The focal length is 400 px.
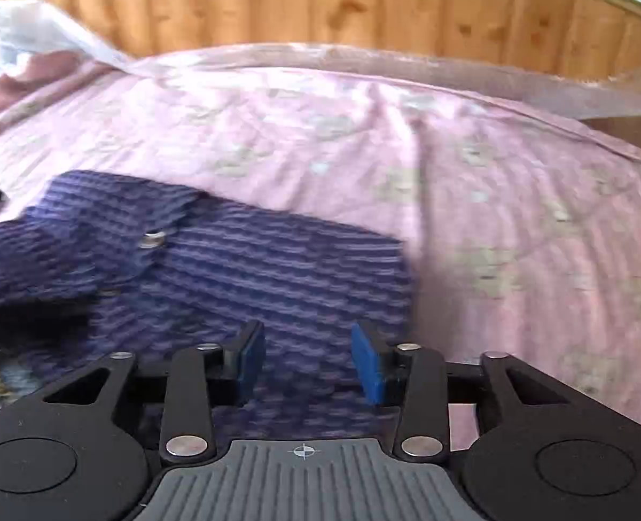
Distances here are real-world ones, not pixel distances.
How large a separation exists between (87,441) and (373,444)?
5.0 centimetres

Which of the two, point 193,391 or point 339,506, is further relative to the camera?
point 193,391

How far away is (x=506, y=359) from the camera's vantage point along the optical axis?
91 millimetres

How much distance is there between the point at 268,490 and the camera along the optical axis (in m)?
0.051

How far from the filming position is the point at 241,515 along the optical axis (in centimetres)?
4.6

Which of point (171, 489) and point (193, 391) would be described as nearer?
point (171, 489)

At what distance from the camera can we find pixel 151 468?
55mm

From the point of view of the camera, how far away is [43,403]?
63 millimetres

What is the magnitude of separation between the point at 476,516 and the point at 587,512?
0.019m

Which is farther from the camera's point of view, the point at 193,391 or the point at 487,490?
the point at 193,391

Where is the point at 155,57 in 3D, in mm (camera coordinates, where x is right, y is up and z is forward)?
(-308, 386, 634)

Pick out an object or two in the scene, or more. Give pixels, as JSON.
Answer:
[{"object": "shirt", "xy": [215, 267]}, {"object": "wooden headboard", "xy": [354, 5]}]

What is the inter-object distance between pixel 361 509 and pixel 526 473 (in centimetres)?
2.8

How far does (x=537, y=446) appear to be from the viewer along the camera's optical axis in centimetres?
5.7

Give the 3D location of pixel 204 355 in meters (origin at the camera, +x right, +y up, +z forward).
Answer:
(-0.029, -0.024, 0.094)

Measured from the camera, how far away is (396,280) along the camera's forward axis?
0.295 meters

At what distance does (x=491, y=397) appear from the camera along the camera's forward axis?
0.253 feet
